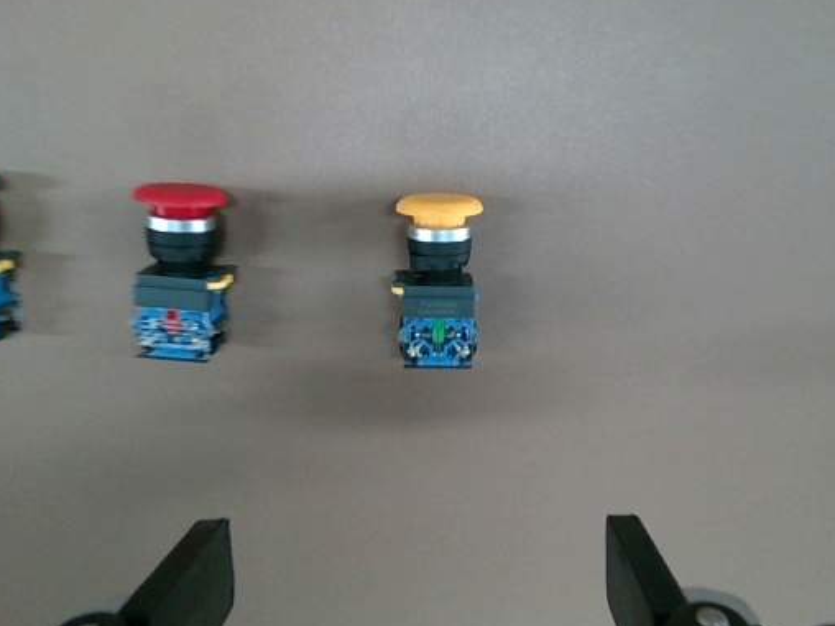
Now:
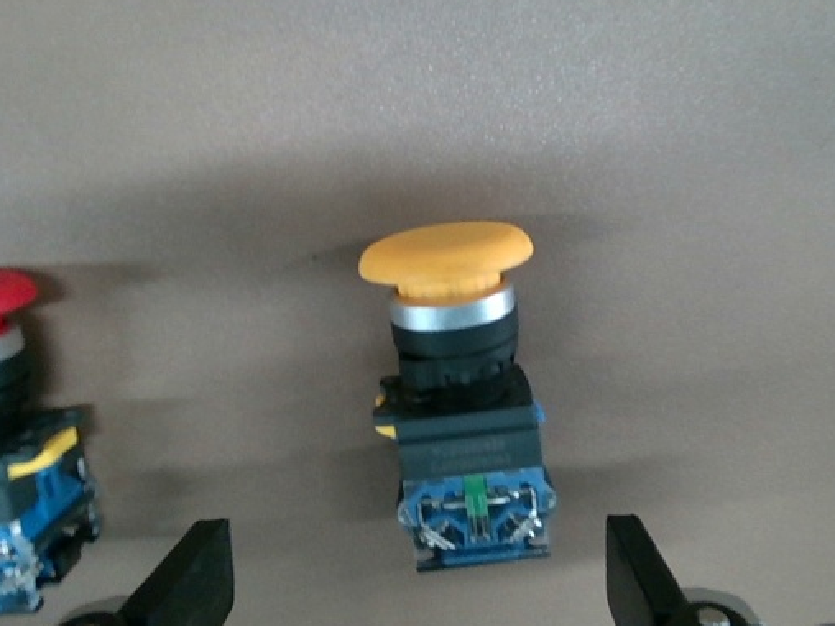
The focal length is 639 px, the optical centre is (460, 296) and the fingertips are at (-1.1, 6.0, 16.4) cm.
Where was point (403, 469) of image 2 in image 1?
[404, 310]
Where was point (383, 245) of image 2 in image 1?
[410, 198]
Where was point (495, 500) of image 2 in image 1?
[448, 334]
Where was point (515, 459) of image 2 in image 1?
[460, 313]
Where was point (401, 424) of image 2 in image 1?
[406, 287]
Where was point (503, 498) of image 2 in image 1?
[452, 334]
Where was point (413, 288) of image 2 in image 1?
[421, 219]
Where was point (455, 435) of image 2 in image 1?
[432, 296]
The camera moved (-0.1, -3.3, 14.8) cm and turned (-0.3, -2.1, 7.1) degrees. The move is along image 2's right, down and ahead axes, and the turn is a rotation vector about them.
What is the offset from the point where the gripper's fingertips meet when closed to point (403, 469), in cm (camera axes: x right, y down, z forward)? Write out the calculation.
Same point in image 1: (404, 310)
Lens distortion: small
With the camera's turn undone = (404, 310) rotated by (0.3, 2.1, -7.1) degrees = (429, 312)
Disparity in y = 312 - 469 = -157 px
Pixels from centre = 312 - 296 = 16 px
Depth = (focal length * move down - pixels from centre * move ahead) / disparity = (639 * (-3.3) - 16 * 14.8) / (-157) = (-2108.7 - 236.8) / (-157) = -2345.5 / (-157) = 14.9 cm
Right of the camera = (x - centre x) * depth / focal length = (403 - 460) * 14.9 / 639 = -1.3 cm
Down from the camera = (y - centre y) * depth / focal length = (469 - 296) * 14.9 / 639 = 4.0 cm
Offset = (right, down, depth) - fingertips = (-1.3, 4.0, 14.9) - (-1.1, 6.0, 16.4) = (-0.2, -2.0, -1.5) cm
If I closed now, would that point be between the fingertips? no
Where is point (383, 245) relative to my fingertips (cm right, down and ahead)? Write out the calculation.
Same point in image 1: (410, 198)
Lens distortion: small
With the camera's turn undone = (410, 198) rotated by (0.3, 2.1, -7.1) degrees = (422, 200)
Disparity in y = 200 - 245 = -45 px
Pixels from centre = 200 - 296 = -96 px
Depth = (focal length * move down - pixels from centre * move ahead) / disparity = (639 * (-3.3) - (-96) * 14.8) / (-45) = (-2108.7 - (-1420.8)) / (-45) = -687.9 / (-45) = 15.3 cm
Right of the camera = (x - centre x) * depth / focal length = (383 - 460) * 15.3 / 639 = -1.8 cm
Down from the camera = (y - centre y) * depth / focal length = (245 - 296) * 15.3 / 639 = -1.2 cm
Offset = (right, down, depth) - fingertips = (-1.8, -1.2, 15.3) - (-1.1, 6.0, 16.4) = (-0.7, -7.2, -1.1) cm
If I closed now, would that point be between the fingertips? no
